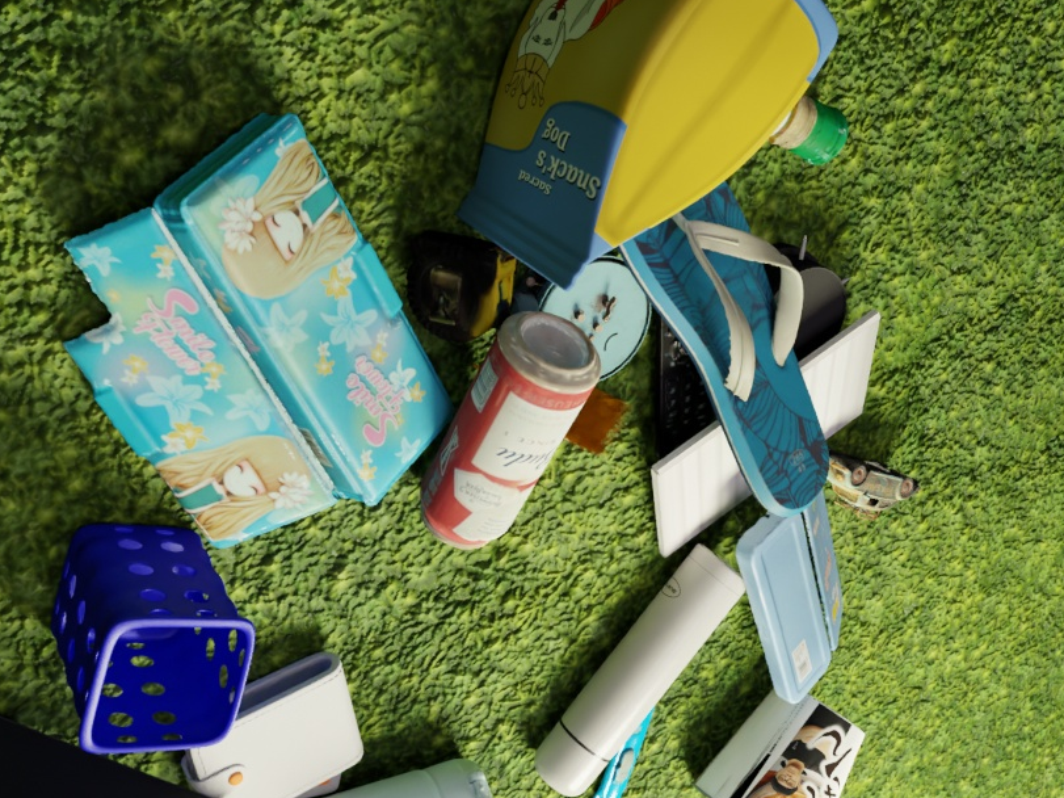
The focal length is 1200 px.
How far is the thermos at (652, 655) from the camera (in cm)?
96.2
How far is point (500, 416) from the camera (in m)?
0.729
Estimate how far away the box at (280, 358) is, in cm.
69.3
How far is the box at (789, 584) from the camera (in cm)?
99.2
